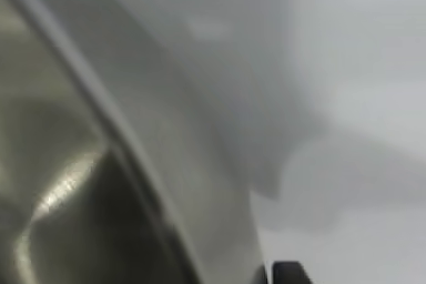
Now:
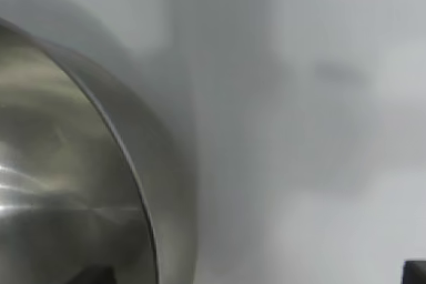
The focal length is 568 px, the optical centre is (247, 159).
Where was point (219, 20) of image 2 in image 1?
out of view
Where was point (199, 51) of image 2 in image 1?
out of view
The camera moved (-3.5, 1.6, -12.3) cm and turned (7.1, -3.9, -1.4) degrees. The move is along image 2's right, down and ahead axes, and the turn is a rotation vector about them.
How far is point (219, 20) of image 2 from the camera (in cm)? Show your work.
In image 1: out of view, so can't triangulate
Depth by eye ≈ 22.9 cm
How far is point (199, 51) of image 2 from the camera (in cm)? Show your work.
In image 1: out of view, so can't triangulate
Depth by eye ≈ 23.3 cm
